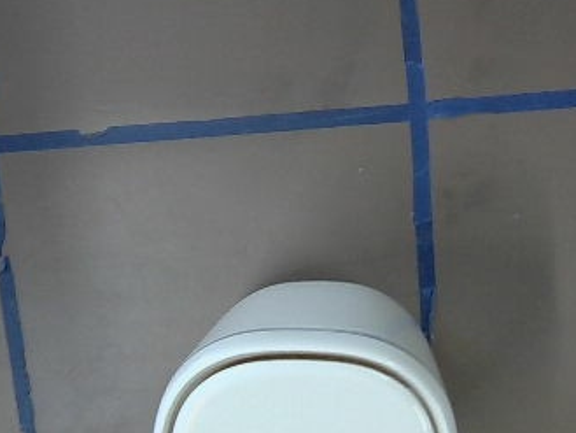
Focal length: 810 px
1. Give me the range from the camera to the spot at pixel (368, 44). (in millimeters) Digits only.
438
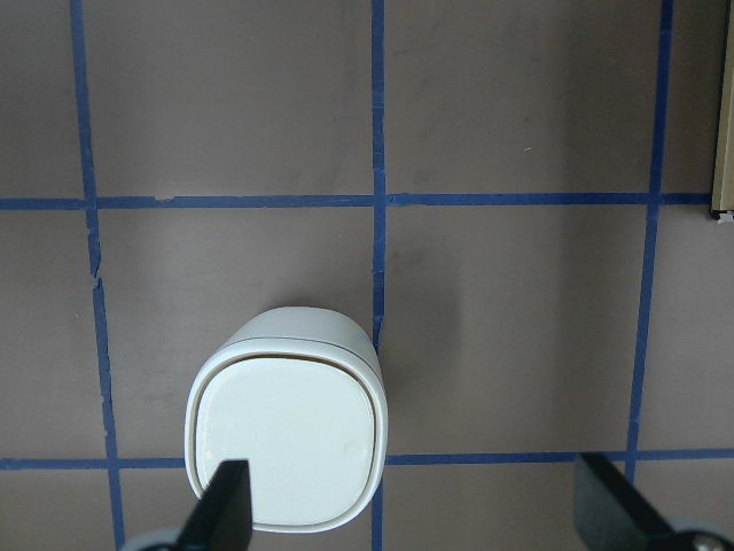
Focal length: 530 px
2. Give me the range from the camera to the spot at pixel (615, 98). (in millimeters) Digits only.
437
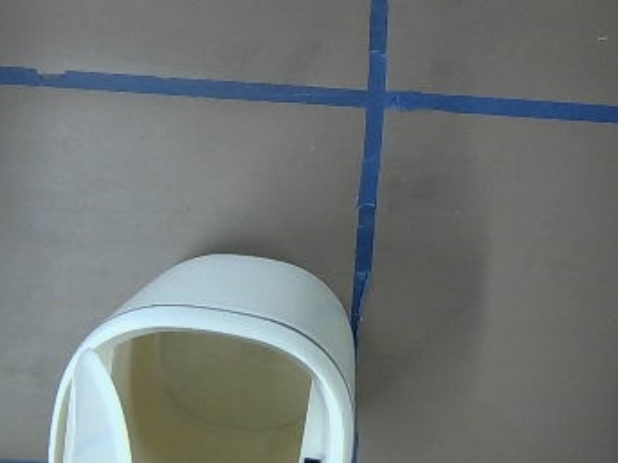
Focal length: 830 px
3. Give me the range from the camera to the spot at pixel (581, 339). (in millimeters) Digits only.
484
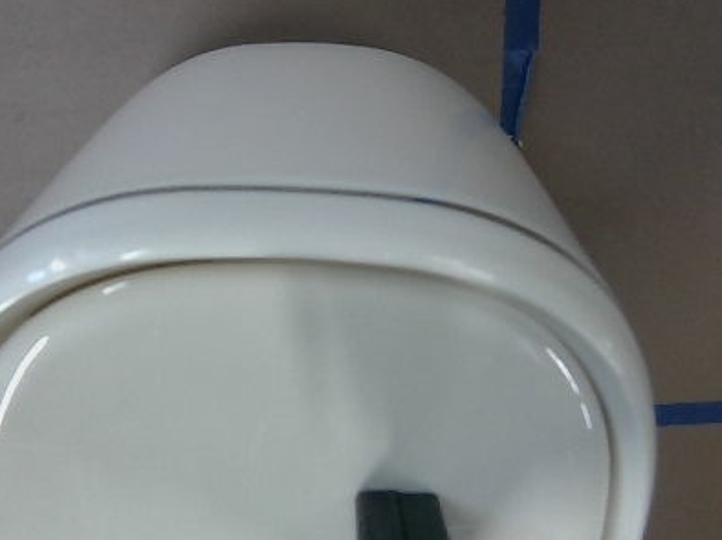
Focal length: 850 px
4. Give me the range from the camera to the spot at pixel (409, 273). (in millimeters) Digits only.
129
